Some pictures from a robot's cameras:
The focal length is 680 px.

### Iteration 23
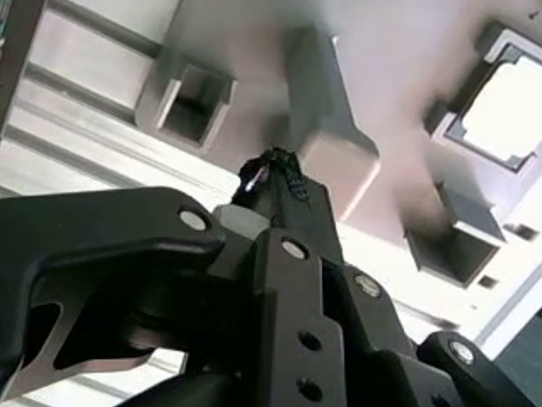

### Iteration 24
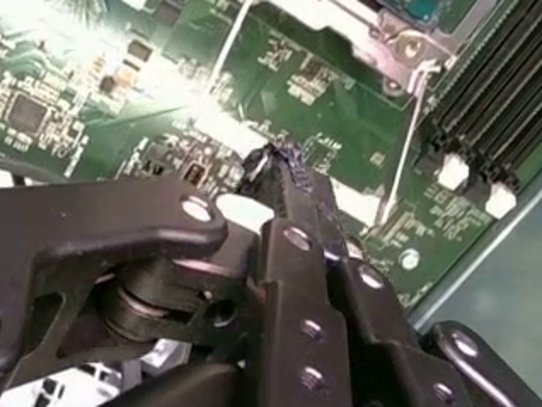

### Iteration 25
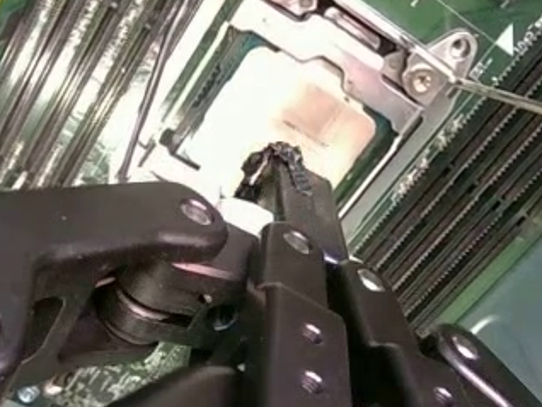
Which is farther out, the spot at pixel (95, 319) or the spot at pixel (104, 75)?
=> The spot at pixel (104, 75)
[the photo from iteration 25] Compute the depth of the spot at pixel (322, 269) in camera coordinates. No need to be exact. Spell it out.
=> Thirteen centimetres
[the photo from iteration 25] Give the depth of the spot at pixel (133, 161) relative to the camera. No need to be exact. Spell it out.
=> Twenty centimetres
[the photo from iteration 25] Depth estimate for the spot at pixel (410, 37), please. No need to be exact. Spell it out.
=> Nineteen centimetres
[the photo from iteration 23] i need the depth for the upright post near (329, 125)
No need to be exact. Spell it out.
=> Twenty-three centimetres
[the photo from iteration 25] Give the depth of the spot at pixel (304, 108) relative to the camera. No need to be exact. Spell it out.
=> Nineteen centimetres
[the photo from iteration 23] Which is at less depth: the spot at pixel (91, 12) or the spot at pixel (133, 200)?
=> The spot at pixel (133, 200)
